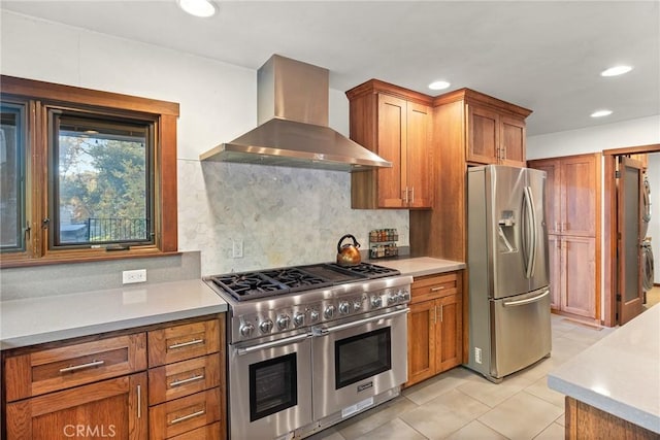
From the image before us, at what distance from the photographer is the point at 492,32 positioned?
194 cm

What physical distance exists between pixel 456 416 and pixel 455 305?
861mm

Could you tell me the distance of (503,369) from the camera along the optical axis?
267 cm

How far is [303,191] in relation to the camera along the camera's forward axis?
2668 mm

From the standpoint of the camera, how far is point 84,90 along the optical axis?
6.23 feet

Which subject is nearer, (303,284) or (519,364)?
(303,284)

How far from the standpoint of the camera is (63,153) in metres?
1.93

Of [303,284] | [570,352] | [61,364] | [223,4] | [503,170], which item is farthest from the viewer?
[570,352]

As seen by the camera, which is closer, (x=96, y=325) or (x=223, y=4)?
(x=96, y=325)

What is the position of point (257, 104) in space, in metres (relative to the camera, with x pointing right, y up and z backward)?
(-0.54, 0.86, -2.47)

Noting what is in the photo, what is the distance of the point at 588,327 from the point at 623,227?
126cm

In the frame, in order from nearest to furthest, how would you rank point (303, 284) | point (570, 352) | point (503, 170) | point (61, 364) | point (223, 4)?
point (61, 364)
point (223, 4)
point (303, 284)
point (503, 170)
point (570, 352)

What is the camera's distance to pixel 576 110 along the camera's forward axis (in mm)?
3434

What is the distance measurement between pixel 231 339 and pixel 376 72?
6.87ft

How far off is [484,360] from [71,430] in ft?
8.94

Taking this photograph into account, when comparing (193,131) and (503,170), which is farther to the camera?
(503,170)

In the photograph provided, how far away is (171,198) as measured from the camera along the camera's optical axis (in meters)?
2.14

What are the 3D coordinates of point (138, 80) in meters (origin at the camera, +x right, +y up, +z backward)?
(-1.20, 0.87, -2.07)

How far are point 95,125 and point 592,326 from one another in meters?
5.29

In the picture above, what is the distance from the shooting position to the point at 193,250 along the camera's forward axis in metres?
2.23

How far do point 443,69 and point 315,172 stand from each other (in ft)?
4.06

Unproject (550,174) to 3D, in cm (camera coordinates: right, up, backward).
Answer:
(290, 60, -435)

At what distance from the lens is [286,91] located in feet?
7.48
